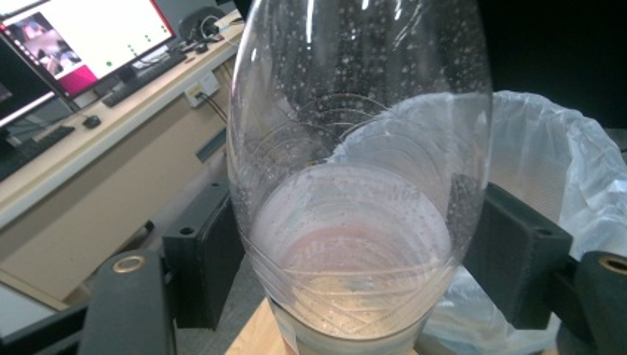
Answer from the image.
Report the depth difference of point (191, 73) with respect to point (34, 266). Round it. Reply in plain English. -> Behind point (34, 266), at a greater camera distance, sits point (191, 73), by 0.3m.
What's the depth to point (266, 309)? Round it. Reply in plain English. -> The distance from the camera to point (266, 309) is 0.6m.
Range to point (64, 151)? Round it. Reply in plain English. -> Point (64, 151) has a depth from the camera of 1.2m.
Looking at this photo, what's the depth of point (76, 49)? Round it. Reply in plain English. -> From the lens, point (76, 49) is about 1.4m away.
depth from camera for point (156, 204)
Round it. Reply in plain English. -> The range from the camera to point (156, 204) is 1.5m.
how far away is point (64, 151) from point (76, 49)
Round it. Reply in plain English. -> Taking depth into account, point (76, 49) and point (64, 151) are 0.5m apart.
